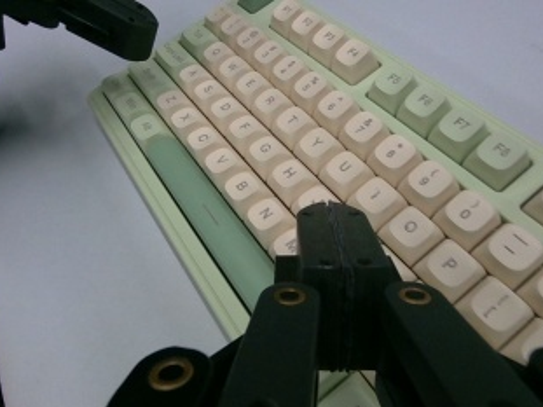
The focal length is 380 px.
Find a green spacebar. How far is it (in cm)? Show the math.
Location: (240, 255)
Edges: (194, 230), (229, 206)
Size in the image = √((229 − 194)² + (230 − 206)²) = 42 px
True size ≈ 1.8 cm
Depth = focal length × true size ÷ size in the image = 380 × 1.8 ÷ 42 = 16.3 cm
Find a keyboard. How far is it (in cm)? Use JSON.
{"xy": [271, 117], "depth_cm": 18.6}
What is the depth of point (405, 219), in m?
0.143
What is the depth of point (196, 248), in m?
0.161
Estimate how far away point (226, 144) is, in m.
0.183
